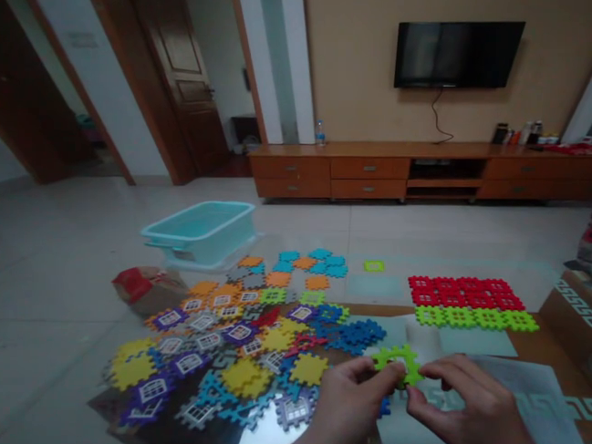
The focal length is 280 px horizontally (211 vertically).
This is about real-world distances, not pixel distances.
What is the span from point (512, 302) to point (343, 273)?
372 millimetres

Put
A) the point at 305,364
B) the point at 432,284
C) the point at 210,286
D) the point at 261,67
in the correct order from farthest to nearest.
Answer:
the point at 261,67 > the point at 210,286 > the point at 432,284 > the point at 305,364

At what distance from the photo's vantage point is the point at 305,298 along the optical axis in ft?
1.999

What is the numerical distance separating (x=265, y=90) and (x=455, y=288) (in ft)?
6.600

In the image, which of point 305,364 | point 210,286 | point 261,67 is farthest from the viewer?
point 261,67

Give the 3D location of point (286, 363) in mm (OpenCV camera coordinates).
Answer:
(-13, 299, 464)

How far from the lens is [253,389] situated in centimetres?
43.7

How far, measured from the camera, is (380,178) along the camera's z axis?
68.42 inches

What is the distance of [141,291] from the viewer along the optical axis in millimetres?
1147

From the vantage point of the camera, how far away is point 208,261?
73.7 cm

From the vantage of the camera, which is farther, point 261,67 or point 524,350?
point 261,67

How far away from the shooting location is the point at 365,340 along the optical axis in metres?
0.478

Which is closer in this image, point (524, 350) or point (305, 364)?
point (305, 364)

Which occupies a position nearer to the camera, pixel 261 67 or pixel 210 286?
pixel 210 286

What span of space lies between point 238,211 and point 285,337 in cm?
45.5

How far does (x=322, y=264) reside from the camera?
0.713 metres

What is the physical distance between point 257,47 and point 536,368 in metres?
2.381

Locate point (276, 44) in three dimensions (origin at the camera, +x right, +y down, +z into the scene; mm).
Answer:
(-101, -1411, 1756)

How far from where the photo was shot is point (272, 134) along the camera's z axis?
2173mm

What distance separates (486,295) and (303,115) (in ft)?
6.331

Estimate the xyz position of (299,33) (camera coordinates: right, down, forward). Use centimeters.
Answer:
(3.2, -145.7, 168.1)

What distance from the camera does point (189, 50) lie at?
266.3 centimetres

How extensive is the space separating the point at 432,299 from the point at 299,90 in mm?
1937
